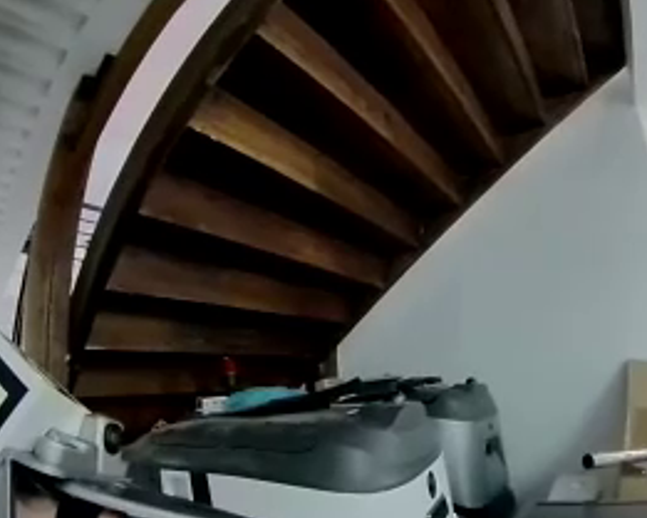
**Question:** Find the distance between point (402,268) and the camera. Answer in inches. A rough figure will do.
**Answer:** 75 in

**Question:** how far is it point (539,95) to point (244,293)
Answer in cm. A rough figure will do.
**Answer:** 150 cm

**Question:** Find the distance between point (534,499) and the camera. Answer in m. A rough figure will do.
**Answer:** 1.26 m

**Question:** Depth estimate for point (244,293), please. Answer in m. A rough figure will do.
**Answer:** 1.60 m

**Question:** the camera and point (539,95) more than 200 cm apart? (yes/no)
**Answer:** no

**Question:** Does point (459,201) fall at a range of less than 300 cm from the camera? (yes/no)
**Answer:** yes

